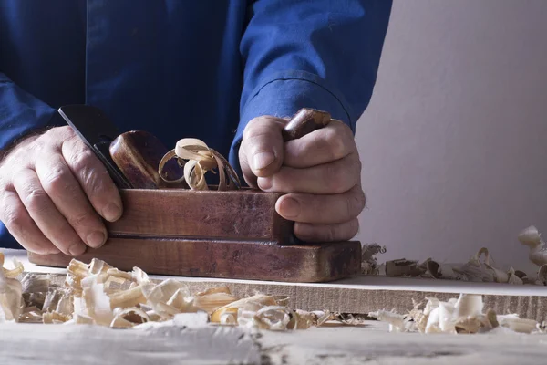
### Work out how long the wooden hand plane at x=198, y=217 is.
231 mm

